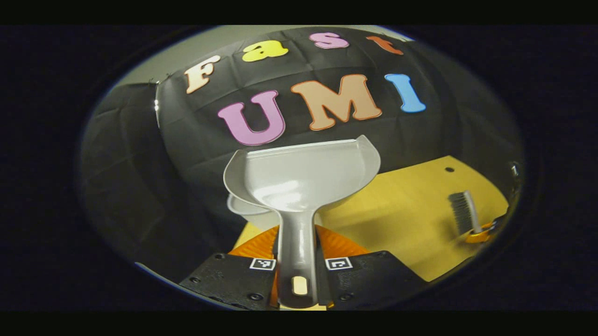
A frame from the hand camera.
The offset in depth of pixel (346, 247) relative to pixel (381, 266) is 3.6 centimeters.
Pixel (228, 265) has a depth from the camera of 5.9 centimeters.
The z-distance from the camera to pixel (347, 263) is 6.5 centimeters.
